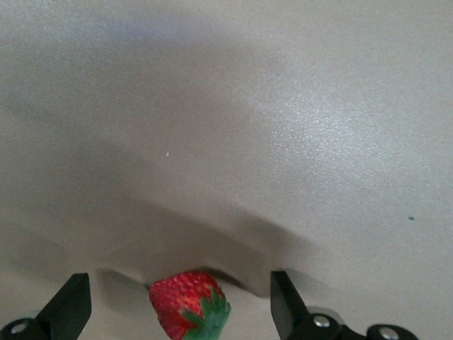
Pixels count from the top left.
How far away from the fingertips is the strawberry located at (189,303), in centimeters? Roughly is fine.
Right now, the strawberry located at (189,303) is 4 cm from the gripper tips.
